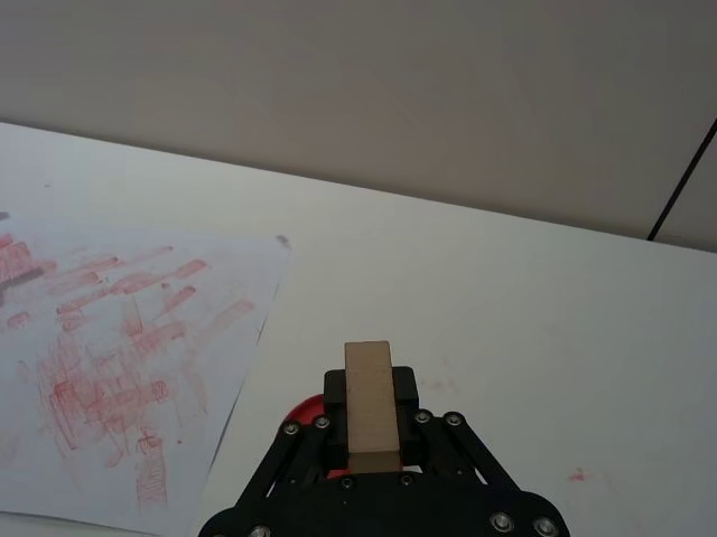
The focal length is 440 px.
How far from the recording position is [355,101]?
34.9cm

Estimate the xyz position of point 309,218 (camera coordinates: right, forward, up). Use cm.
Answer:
(-3.7, 34.9, 3.9)

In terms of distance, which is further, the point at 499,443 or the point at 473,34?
the point at 473,34

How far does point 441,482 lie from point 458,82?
0.931 ft

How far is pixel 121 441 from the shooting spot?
215 millimetres

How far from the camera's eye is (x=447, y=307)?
11.45 inches

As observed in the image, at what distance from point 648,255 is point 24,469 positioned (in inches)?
15.77

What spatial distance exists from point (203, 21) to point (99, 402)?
11.26 inches

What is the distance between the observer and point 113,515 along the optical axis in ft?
0.626

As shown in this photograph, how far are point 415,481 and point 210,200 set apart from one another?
307mm

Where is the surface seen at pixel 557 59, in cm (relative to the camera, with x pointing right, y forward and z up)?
(13.1, 28.6, 13.7)

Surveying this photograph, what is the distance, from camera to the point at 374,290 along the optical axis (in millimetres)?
300

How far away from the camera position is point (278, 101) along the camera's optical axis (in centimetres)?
36.9

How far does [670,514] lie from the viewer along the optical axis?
0.657 ft

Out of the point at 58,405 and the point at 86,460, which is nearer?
the point at 86,460

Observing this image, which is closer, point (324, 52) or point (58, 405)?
point (58, 405)

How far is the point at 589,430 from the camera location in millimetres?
229
